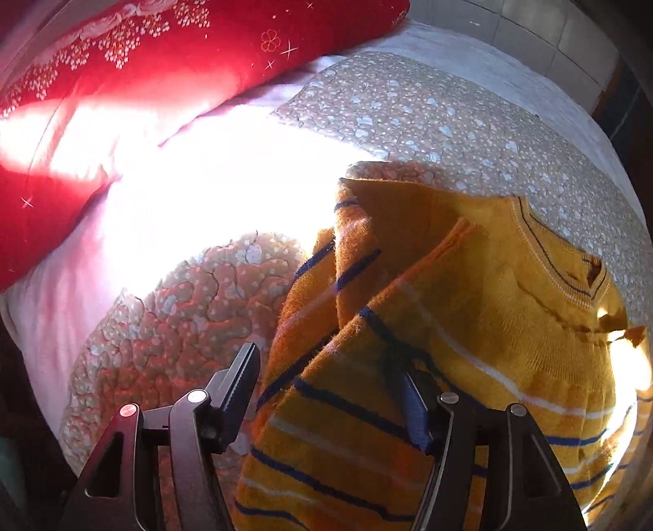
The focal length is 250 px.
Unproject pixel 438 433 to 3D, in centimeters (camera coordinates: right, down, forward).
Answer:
(3.6, 4.7, 6.1)

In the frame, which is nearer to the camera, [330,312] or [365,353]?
[365,353]

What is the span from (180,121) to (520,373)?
0.379 metres

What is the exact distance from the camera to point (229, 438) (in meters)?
0.068

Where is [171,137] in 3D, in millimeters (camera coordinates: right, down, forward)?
(-181, -173, 225)

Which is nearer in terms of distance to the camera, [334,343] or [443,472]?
[443,472]

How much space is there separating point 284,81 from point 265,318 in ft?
1.062

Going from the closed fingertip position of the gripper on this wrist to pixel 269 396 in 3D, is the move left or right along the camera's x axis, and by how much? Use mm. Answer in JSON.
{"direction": "left", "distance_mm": 28}

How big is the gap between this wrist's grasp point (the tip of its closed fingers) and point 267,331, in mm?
39

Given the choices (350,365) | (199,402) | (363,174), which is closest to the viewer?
(199,402)

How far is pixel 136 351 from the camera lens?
0.142 m

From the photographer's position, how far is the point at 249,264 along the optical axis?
16.4 centimetres

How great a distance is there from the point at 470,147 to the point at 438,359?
0.236 meters

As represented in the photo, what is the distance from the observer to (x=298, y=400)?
0.099 meters

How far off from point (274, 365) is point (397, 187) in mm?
139

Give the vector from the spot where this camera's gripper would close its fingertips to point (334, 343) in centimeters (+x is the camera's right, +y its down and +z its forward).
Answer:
(0.4, -1.1, -2.6)

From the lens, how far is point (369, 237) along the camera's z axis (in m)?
0.125

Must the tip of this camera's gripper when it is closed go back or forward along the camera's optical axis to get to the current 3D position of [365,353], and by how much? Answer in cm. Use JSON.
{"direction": "back", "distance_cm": 2.5}

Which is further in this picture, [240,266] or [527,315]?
[240,266]

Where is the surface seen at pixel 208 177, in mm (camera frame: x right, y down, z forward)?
(-103, -96, 198)

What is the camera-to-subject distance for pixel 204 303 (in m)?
0.153

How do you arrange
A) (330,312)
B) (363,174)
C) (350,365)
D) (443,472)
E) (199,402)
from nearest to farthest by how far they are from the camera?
(443,472), (199,402), (350,365), (330,312), (363,174)

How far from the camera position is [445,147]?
0.211 m

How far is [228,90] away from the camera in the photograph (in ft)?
0.715

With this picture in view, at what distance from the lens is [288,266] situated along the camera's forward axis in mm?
164

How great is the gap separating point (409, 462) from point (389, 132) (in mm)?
271

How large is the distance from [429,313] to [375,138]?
0.607ft
